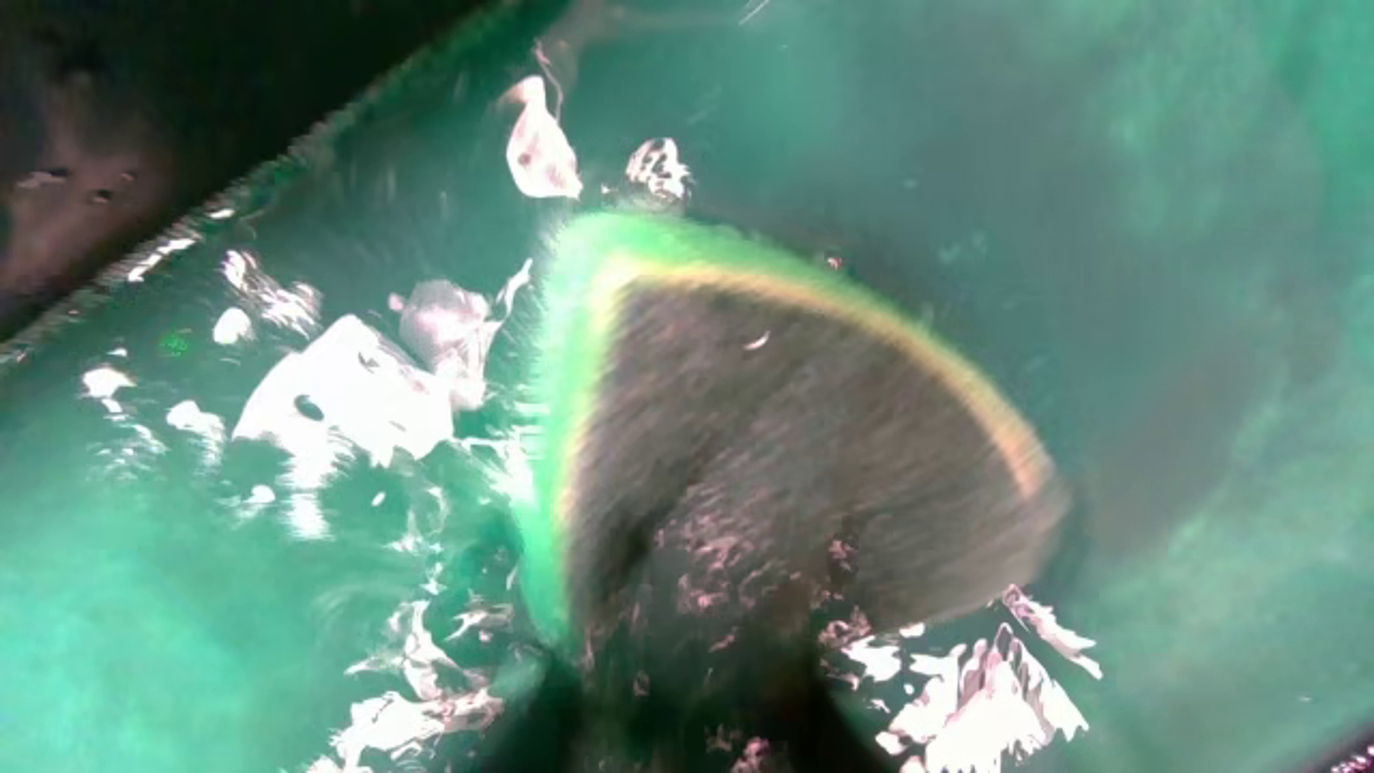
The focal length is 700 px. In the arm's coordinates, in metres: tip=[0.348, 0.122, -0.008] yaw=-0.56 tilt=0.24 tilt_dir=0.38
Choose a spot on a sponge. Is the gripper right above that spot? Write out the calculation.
Sponge: pixel (788, 464)
Spot straight below the gripper: (680, 631)
Gap right in the image ≈ 0.011 m
Gap up in the image ≈ 0.027 m
Image right, in the arm's axes = (cos(yaw), sin(yaw)) = (cos(-0.56), sin(-0.56)) = (0.847, -0.531)
Image up, in the arm's axes = (-sin(yaw), cos(yaw)) = (0.531, 0.847)
Move = gap right · image right + gap up · image up = 0.011 · (0.847, -0.531) + 0.027 · (0.531, 0.847) = (0.024, 0.017) m
Target = tip + move = (0.348, 0.122) + (0.024, 0.017) = (0.372, 0.139) m
Distance to move = √(0.024² + 0.017²) = 0.029 m
Lined up (within 0.02 m)? 0.029 ≥ 0.02, so no
